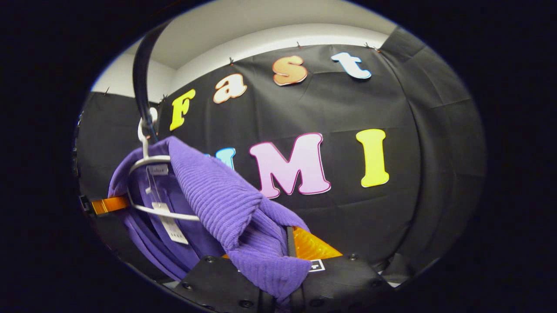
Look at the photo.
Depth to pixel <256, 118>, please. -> Looks like 67.1 cm.
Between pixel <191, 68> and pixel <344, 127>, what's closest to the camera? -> Looks like pixel <344, 127>.
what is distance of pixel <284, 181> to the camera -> It's about 62.2 cm away.
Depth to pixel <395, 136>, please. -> 50.6 cm.
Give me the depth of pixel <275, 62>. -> I'd estimate 67.5 cm.
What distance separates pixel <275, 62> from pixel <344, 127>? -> It's about 63.5 cm.
